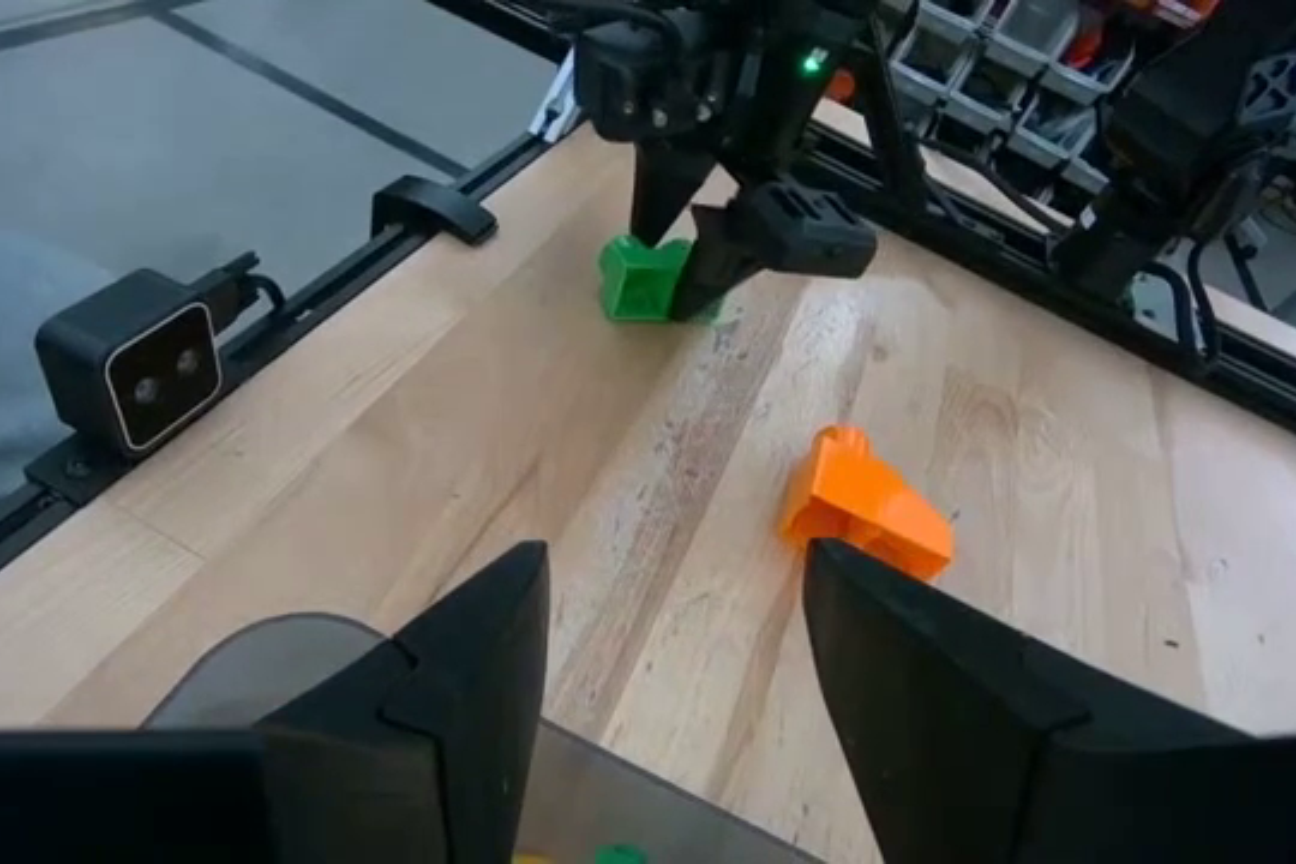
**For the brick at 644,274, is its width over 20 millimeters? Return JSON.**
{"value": true}

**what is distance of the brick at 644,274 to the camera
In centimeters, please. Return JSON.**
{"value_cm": 39.0}

